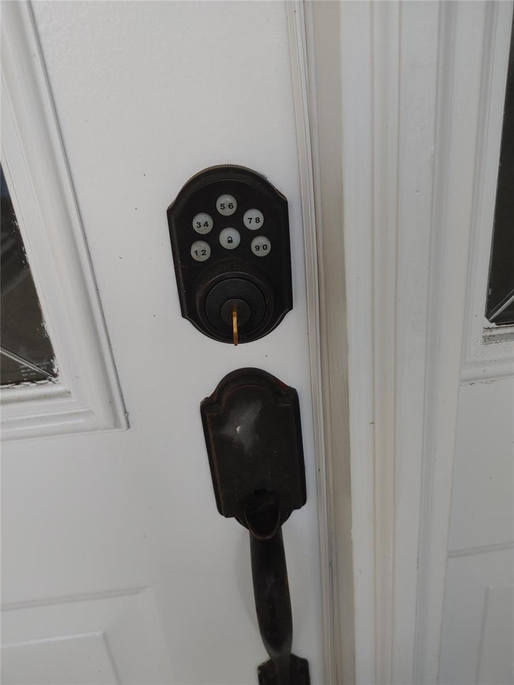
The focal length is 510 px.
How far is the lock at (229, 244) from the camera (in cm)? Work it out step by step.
Endpoints: (229, 164), (229, 343)
Physical span ≈ 11.7 cm
Span in pixels = 343 − 164 = 179 px
Distance = focal length × physical span / span in pixels = 510 × 11.7 / 179 = 33.3 cm
